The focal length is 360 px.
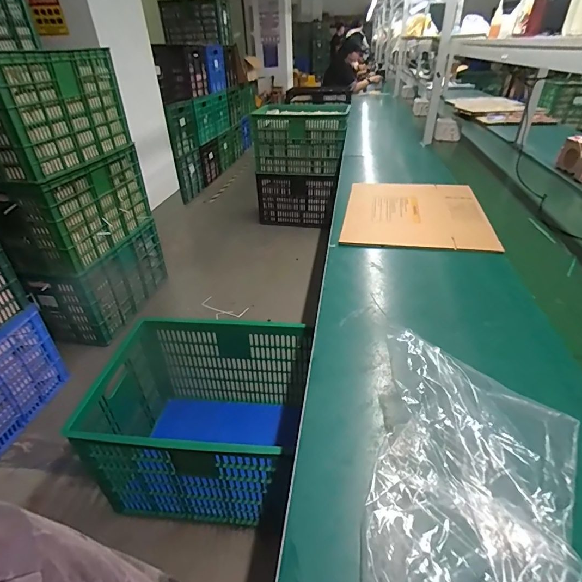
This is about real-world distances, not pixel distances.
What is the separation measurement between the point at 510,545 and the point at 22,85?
1.64 metres

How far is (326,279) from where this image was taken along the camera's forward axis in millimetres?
837

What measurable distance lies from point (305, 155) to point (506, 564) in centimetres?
235.7

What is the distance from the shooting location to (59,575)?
0.15 m

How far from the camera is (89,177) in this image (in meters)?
1.52

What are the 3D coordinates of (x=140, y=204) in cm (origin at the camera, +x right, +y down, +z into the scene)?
(-76.9, -44.0, 182.7)

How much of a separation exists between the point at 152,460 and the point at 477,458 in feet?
2.57

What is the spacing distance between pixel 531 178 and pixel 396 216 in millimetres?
811

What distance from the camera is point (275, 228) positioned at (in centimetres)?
268.4

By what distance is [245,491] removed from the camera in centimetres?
97.8

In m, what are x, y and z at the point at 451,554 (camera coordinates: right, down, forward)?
(0.169, 0.279, 0.383)

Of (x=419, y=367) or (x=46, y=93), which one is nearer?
(x=419, y=367)

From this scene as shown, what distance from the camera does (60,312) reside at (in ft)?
5.30

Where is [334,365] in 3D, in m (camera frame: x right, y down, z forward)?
(0.075, 0.127, 0.621)

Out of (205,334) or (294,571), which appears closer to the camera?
(294,571)

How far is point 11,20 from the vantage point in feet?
5.09

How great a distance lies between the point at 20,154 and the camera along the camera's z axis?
1239 mm

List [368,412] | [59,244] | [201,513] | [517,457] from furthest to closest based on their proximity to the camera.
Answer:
[59,244]
[201,513]
[368,412]
[517,457]

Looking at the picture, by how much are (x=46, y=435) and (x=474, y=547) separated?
4.940 feet

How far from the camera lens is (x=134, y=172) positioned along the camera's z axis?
70.65 inches

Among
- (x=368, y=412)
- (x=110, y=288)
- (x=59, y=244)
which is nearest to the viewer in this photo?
(x=368, y=412)

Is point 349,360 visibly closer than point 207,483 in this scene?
Yes

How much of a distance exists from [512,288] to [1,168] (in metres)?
1.67
